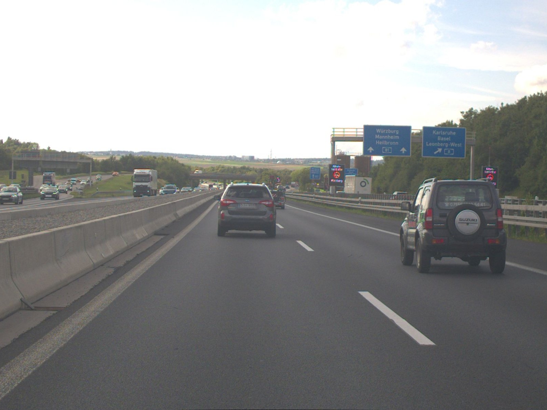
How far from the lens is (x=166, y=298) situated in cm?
1637

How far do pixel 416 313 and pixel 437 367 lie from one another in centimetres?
460

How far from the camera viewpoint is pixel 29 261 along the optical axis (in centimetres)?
1536

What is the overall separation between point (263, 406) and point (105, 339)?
13.5 ft

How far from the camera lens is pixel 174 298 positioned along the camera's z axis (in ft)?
53.8

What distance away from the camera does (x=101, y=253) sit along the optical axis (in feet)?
72.9

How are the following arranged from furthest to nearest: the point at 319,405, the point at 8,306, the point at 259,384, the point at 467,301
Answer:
the point at 467,301, the point at 8,306, the point at 259,384, the point at 319,405

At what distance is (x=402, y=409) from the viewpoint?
817cm

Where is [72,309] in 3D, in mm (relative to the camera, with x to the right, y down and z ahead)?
(-2588, 1336, 15100)

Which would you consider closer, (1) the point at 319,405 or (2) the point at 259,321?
(1) the point at 319,405

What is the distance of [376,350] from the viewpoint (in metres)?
11.2

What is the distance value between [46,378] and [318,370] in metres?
2.28

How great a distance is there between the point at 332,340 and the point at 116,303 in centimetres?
440

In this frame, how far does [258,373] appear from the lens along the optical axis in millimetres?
9829

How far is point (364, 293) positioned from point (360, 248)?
13.6 metres

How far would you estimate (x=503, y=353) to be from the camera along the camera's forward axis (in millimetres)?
11299

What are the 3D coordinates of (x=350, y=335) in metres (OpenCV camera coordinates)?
(0.81, 1.37, 12.32)

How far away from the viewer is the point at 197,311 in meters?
14.7

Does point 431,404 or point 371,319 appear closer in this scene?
point 431,404

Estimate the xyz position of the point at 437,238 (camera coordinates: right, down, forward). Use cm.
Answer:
(289, 60, 2068)

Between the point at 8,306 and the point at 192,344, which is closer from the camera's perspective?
the point at 192,344

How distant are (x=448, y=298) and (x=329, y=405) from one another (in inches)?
348

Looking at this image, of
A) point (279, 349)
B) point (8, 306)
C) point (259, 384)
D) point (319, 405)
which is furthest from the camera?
point (8, 306)
